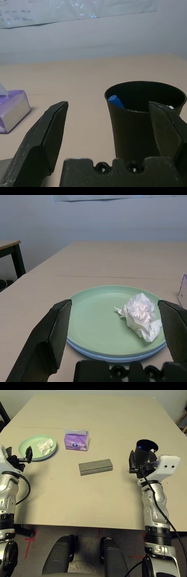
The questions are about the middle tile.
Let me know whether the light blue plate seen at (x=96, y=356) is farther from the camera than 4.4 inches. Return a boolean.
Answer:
True
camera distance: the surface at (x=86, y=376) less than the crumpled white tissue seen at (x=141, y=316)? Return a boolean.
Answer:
True
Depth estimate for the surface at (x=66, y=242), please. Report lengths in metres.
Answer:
1.471 metres.
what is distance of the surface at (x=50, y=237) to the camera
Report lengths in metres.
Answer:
1.477 metres.
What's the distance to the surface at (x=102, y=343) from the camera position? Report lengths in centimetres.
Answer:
22.2 centimetres.
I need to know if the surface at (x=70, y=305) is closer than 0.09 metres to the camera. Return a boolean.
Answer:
False
